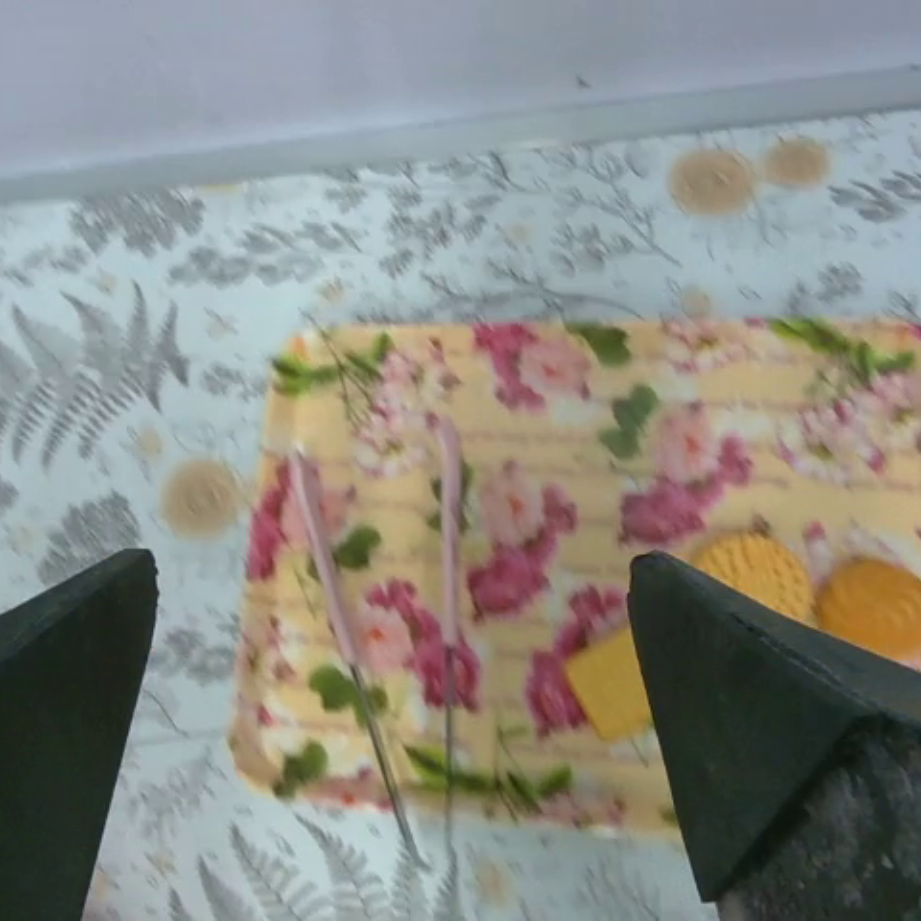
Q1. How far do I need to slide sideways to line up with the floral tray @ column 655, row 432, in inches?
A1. 4.5in right or so.

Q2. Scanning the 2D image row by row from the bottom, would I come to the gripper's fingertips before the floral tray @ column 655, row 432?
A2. Yes.

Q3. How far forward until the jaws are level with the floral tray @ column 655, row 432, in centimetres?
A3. 16.5cm or so.

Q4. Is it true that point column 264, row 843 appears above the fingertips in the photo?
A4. No.

